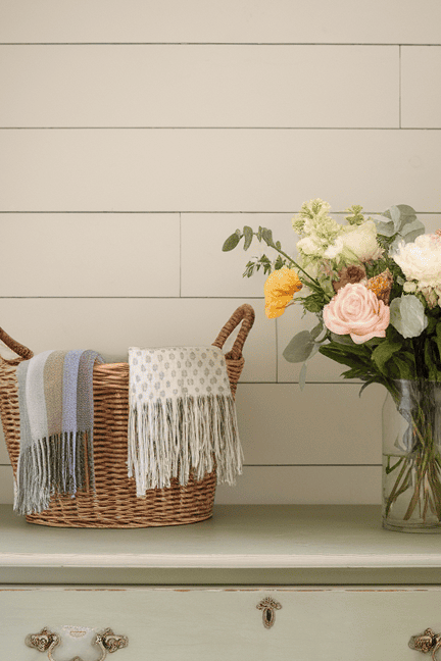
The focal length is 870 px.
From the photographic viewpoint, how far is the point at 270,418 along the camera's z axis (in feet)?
5.77

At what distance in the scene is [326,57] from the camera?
1.79 m

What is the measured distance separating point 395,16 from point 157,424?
3.26 feet

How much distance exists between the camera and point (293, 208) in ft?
5.83

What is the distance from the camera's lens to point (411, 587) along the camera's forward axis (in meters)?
1.30

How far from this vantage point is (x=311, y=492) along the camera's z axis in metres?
1.76

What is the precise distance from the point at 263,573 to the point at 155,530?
0.23 meters

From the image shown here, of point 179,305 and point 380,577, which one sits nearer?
point 380,577

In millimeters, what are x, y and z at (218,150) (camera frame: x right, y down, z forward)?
(-3, -361, 1782)

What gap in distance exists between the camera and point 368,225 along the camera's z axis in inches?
53.4

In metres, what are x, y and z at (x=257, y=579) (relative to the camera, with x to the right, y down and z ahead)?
(0.06, 0.38, 1.30)

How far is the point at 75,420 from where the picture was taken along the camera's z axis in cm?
137

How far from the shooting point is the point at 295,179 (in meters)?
1.78

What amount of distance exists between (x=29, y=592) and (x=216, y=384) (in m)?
0.44

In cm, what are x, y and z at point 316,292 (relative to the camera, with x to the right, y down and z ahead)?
(15, -6, 139)

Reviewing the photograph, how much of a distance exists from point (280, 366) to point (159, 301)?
0.28 metres

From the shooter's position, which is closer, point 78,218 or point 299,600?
point 299,600

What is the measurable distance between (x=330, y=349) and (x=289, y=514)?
366 millimetres

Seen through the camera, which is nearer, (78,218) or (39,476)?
(39,476)

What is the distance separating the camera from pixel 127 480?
4.72ft

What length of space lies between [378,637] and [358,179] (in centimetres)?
91
